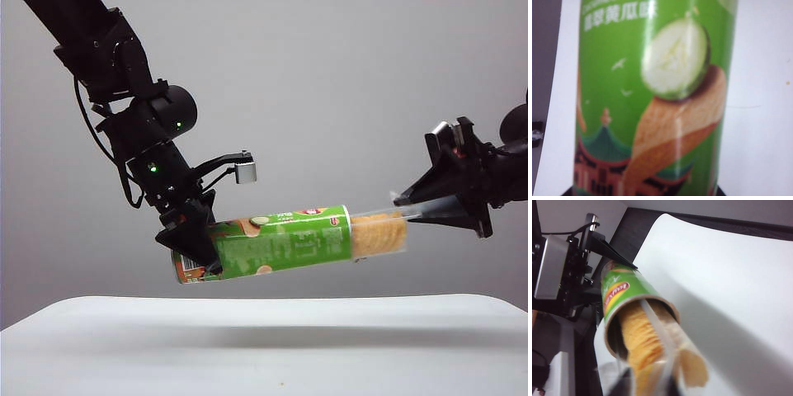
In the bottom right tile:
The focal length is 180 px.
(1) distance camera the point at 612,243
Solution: 355.2 centimetres
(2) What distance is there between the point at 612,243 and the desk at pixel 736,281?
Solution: 359.8 centimetres
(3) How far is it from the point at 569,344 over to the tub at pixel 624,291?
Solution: 265.7 centimetres
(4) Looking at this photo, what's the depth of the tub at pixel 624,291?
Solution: 18.1 centimetres
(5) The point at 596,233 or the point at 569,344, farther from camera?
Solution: the point at 569,344
